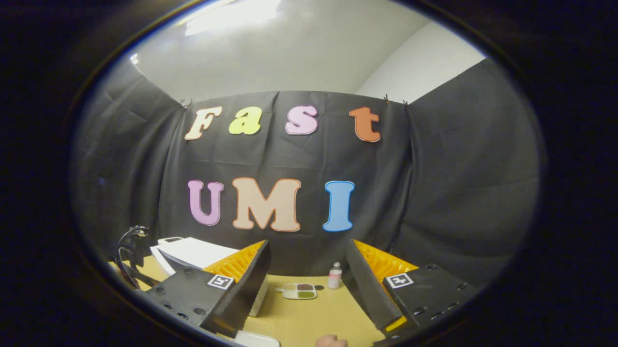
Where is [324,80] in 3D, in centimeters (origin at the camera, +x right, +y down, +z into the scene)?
(23.1, -170.6, 196.6)

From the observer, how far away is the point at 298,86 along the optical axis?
2.109m

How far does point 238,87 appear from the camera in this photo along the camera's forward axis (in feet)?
6.421

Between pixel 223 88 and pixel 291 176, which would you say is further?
pixel 223 88

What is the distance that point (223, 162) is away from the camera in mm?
792

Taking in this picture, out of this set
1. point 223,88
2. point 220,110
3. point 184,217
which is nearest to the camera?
point 184,217

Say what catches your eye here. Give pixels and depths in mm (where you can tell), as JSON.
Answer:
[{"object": "table", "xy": [313, 317]}, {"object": "microwave", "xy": [193, 253], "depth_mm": 412}, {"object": "food tray", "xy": [299, 290], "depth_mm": 561}, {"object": "small bottle", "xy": [334, 275], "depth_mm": 596}]

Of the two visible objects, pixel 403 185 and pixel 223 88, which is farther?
pixel 223 88

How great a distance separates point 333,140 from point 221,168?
0.671 m

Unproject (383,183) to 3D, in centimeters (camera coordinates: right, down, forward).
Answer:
(41.8, 4.2, 81.1)

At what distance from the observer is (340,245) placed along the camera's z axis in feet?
2.534

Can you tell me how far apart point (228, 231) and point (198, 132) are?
749mm

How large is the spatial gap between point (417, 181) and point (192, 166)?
4.432ft

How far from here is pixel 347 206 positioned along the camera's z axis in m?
0.805

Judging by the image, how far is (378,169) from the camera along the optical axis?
2.771 feet

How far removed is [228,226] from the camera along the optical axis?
0.741 metres

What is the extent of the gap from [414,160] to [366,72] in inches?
73.42

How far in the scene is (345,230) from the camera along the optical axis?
2.581 feet
